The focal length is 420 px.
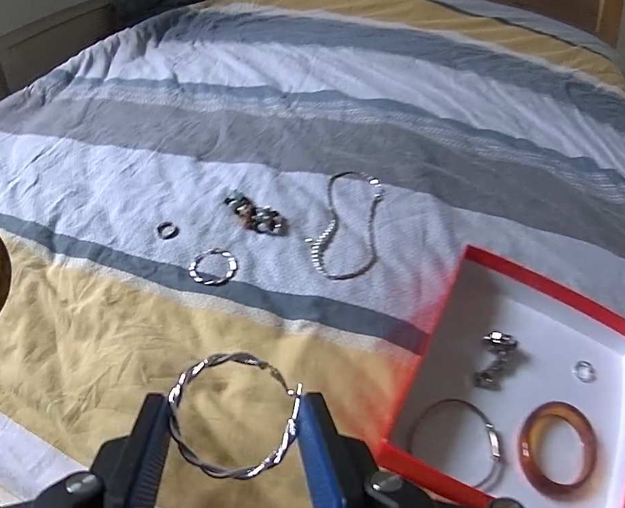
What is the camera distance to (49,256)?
359mm

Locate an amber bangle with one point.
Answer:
[560, 453]

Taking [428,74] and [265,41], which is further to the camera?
[265,41]

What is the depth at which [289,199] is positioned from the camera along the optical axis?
1.436 ft

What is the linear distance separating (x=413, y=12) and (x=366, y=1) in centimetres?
16.2

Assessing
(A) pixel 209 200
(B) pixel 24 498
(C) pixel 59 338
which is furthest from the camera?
(A) pixel 209 200

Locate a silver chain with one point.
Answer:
(350, 239)

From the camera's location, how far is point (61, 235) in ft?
1.26

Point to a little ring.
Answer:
(167, 230)

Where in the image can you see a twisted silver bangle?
[234, 466]

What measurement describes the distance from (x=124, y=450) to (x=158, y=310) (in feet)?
0.86

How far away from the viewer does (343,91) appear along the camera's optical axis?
2.224 ft

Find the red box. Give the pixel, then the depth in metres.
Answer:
[535,347], 0.321 metres

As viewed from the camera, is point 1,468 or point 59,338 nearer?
point 1,468

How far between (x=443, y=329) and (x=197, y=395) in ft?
0.66

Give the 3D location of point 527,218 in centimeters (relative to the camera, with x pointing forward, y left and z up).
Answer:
(44.5, -25.5, 4.6)

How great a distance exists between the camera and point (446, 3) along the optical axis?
4.004ft

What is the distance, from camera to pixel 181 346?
302 millimetres

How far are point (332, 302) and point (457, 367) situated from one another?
11.4 centimetres

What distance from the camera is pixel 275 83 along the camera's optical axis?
0.71 metres

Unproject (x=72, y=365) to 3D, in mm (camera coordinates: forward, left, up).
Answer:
(278, 185, -86)

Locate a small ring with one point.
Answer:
(585, 372)

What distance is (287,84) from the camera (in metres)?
0.70
